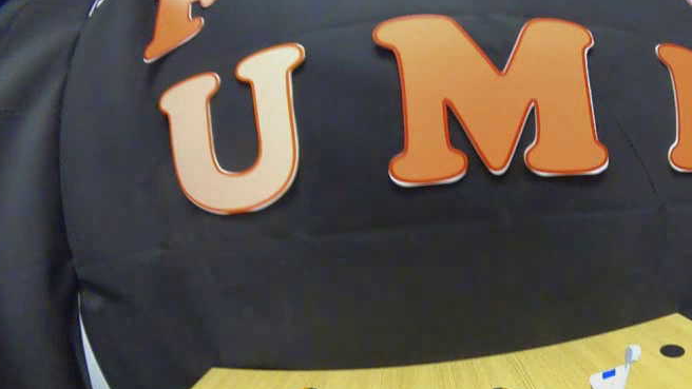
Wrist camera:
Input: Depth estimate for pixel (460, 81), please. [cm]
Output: roughly 42.8 cm
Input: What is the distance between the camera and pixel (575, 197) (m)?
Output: roughly 0.416 m
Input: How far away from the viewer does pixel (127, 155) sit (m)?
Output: roughly 0.558 m
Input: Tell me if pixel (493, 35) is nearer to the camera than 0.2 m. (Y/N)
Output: N
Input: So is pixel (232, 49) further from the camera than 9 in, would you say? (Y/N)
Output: Y
